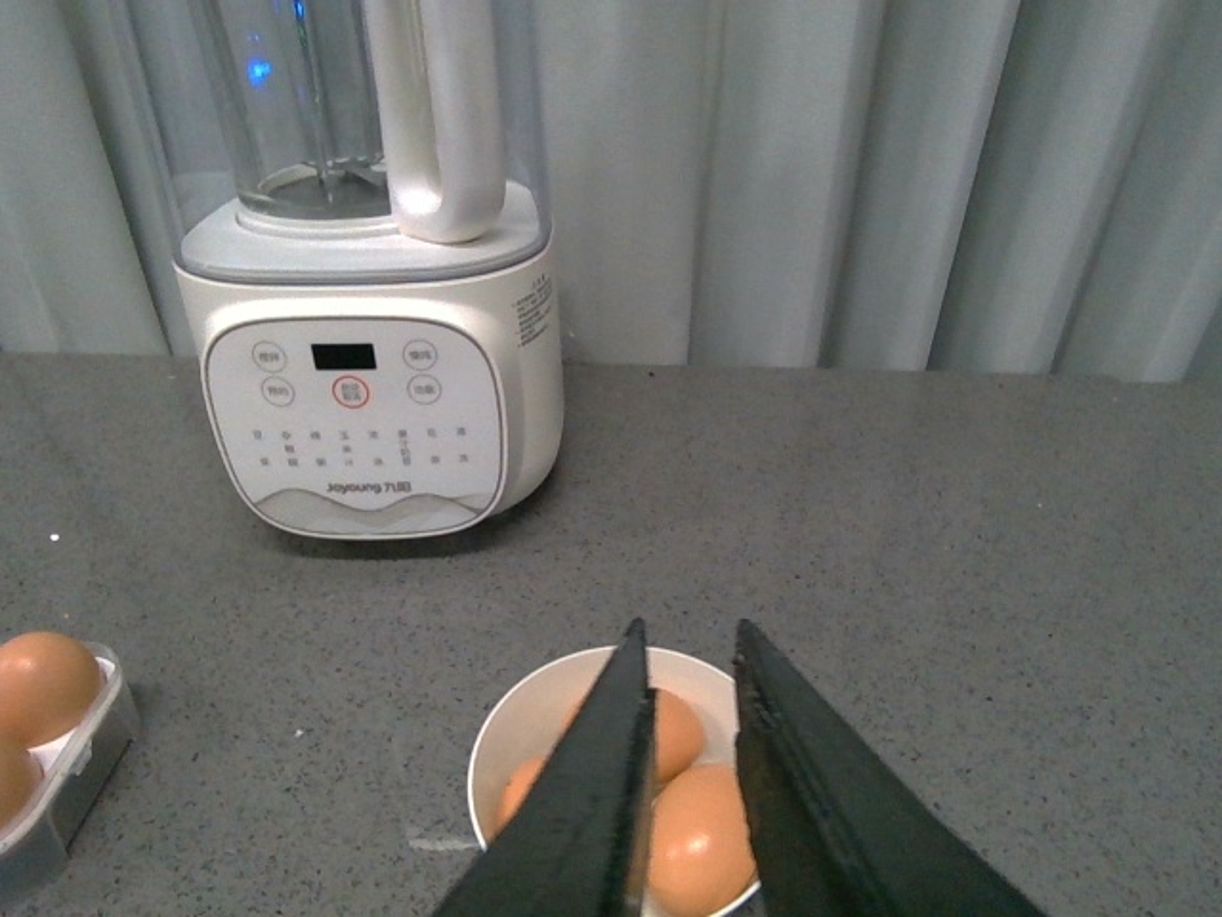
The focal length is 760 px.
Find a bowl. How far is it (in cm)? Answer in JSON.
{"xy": [524, 725], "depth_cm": 30.3}
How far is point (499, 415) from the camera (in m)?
0.396
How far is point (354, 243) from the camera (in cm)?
38.2
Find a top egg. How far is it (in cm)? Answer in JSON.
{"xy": [52, 679], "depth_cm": 30.6}
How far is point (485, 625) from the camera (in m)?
0.400
